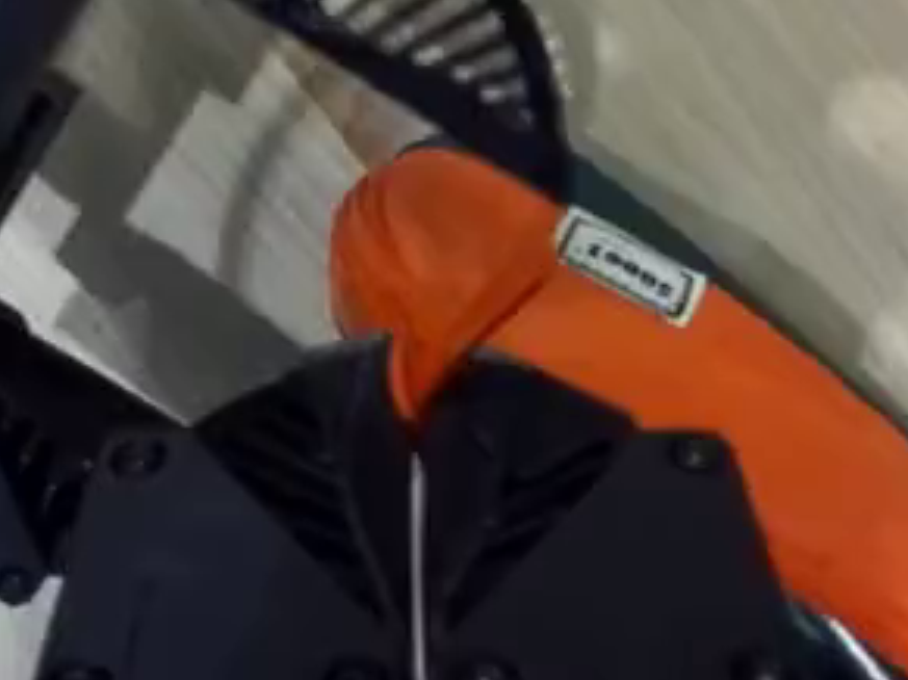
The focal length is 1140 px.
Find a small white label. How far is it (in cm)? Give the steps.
Position in the image: (603, 254)
Endpoints: (560, 229), (696, 304)
Apparent size = √((696 − 560)² + (304 − 229)²) = 155 px
True size ≈ 3.6 cm
Distance = focal length × true size / apparent size = 1140 × 3.6 / 155 = 26.5 cm
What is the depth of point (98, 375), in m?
0.251
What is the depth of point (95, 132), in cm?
32.9
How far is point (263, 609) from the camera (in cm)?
12.0
